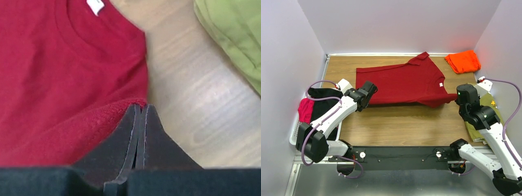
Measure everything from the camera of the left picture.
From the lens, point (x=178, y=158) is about 8.6 centimeters away.
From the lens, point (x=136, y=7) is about 44.0 centimeters away.
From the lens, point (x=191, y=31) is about 41.3 centimeters away.
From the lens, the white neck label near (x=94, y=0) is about 45.4 centimeters away.
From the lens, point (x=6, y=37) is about 48.6 centimeters away.
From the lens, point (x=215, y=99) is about 39.0 centimeters away.
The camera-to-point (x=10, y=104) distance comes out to 46.2 centimeters.
